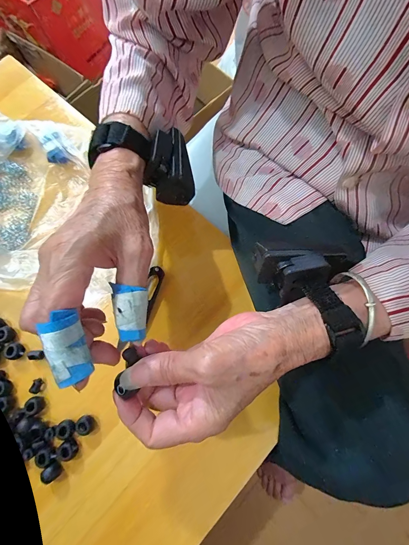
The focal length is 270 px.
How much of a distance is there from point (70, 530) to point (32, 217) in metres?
0.326

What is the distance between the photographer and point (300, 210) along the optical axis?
0.265 meters

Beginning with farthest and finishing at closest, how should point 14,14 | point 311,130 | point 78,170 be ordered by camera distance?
point 14,14 → point 78,170 → point 311,130

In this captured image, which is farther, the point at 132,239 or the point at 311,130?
the point at 311,130

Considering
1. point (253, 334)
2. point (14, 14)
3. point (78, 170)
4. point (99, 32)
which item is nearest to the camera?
point (253, 334)

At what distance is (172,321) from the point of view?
0.969 ft

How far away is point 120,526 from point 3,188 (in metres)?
0.390

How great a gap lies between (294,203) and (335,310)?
0.422 ft

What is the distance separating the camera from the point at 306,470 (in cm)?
25.2

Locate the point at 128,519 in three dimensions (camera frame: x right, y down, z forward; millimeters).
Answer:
(-72, 235, 254)

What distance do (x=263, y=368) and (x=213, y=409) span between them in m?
0.041

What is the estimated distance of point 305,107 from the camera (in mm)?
250

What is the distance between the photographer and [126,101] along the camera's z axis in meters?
0.219

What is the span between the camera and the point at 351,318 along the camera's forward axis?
0.179 meters

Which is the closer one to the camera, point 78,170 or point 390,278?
point 390,278

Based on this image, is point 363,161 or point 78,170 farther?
point 78,170

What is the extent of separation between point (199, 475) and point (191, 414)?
0.454 feet

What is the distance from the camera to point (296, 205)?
0.269 meters

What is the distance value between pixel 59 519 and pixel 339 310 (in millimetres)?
317

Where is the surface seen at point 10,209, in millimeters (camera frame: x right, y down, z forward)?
(-236, -76, 324)

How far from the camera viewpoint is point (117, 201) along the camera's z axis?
183mm

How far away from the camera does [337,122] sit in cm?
22.6

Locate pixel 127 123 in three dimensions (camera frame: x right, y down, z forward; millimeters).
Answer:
(-61, -118, 211)
